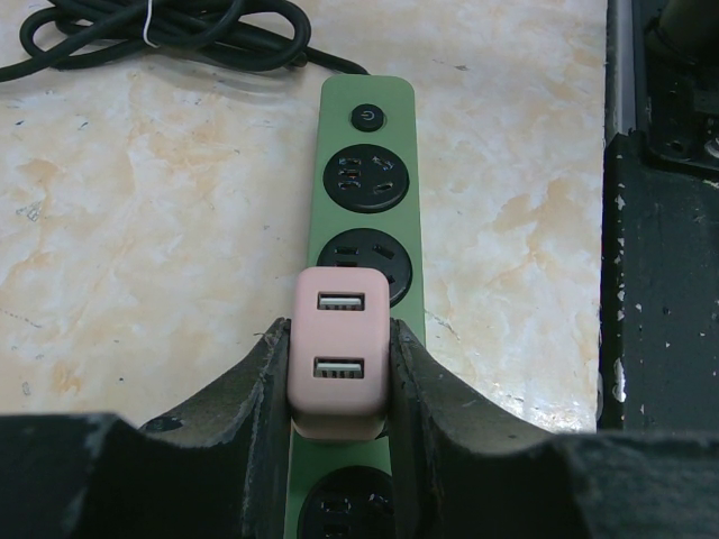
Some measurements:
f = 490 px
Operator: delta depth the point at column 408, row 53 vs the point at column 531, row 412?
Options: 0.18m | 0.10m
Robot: 0.10m
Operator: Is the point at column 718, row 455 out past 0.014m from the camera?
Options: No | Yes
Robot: Yes
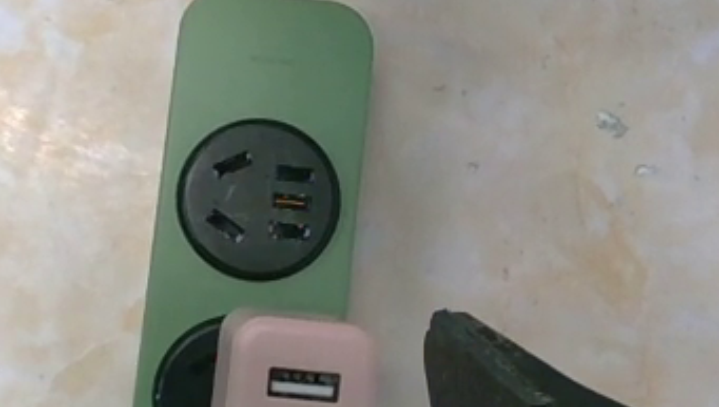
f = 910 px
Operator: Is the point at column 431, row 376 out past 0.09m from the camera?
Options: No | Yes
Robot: Yes
